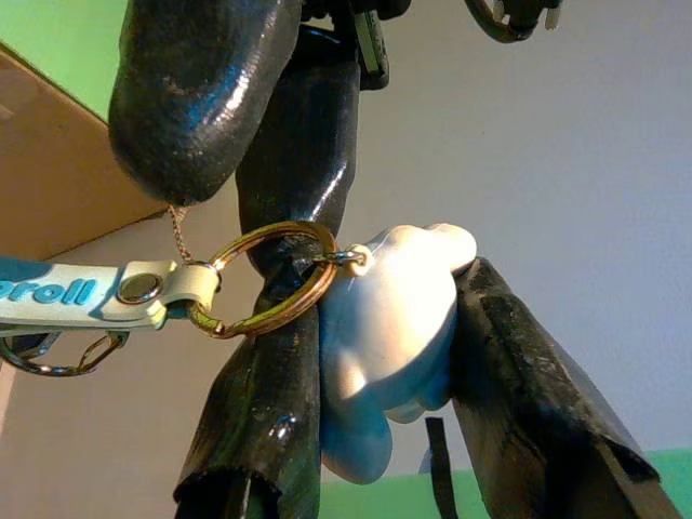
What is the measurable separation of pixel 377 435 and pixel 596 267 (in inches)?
16.35

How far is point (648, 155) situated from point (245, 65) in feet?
1.646

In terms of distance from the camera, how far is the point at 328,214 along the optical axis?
107 mm

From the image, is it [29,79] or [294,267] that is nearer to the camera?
[294,267]

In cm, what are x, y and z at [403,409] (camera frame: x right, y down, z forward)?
(1.0, 2.7, 7.7)

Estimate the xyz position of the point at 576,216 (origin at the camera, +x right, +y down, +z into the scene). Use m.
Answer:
(0.237, -0.038, 0.446)

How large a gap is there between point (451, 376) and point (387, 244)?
26mm

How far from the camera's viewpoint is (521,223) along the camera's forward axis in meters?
0.468

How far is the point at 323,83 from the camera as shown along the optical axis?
121 mm

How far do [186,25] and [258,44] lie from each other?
10 millimetres

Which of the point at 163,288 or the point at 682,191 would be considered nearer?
the point at 163,288

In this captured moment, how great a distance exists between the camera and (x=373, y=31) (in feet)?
0.428

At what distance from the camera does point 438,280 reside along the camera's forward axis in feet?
0.252

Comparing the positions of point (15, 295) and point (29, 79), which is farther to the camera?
point (29, 79)

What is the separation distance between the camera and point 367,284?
0.075m

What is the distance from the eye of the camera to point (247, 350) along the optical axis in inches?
2.67

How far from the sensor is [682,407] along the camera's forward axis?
1.143 feet
